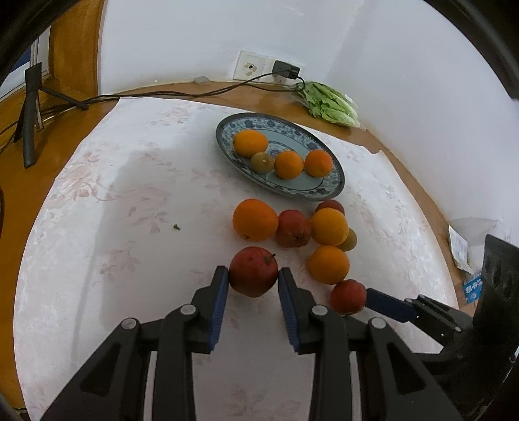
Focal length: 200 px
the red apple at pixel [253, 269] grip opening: 29 mm.
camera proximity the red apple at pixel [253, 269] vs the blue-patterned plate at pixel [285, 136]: The red apple.
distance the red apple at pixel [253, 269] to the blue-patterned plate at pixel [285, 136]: 238 mm.
